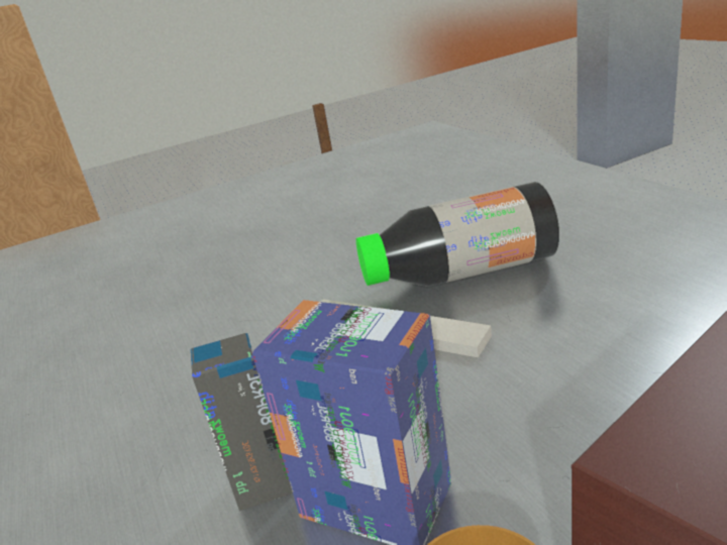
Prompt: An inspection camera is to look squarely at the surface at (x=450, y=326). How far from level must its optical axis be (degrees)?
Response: 90

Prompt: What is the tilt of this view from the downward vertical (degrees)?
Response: 63

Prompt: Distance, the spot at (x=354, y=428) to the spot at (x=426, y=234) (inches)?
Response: 7.0

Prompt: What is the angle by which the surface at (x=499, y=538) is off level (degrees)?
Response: 86

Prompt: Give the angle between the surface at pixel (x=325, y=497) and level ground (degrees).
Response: 90

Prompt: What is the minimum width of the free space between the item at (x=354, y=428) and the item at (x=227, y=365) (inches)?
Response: 0.4

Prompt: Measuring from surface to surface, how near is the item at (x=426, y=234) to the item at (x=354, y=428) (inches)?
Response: 4.9

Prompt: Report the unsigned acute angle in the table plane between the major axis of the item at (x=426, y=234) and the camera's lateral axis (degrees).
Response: 12

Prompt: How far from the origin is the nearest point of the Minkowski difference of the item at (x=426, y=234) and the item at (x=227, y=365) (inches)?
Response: 5.0

